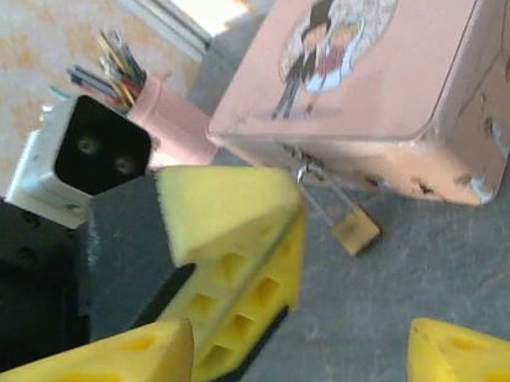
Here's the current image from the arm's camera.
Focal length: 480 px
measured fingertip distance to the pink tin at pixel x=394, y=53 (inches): 9.8
